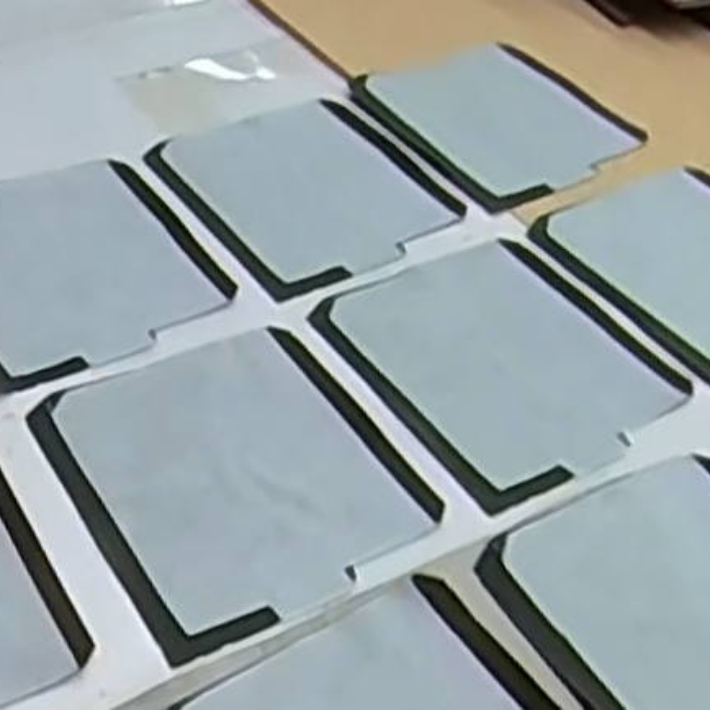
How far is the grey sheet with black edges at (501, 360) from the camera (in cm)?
52.4
